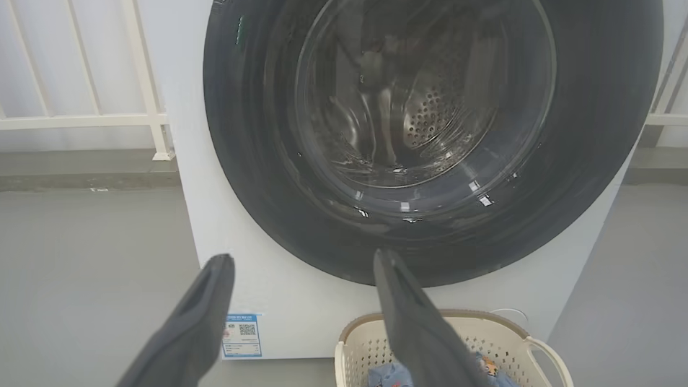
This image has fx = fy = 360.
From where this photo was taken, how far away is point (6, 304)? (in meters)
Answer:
0.675 m
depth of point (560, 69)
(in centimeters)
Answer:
39.1 cm
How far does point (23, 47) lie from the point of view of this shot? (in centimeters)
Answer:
93.8 cm
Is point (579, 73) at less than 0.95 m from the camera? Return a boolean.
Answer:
True
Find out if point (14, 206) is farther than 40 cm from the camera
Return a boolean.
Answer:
True
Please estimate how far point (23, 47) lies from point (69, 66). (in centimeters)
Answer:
12.5 cm
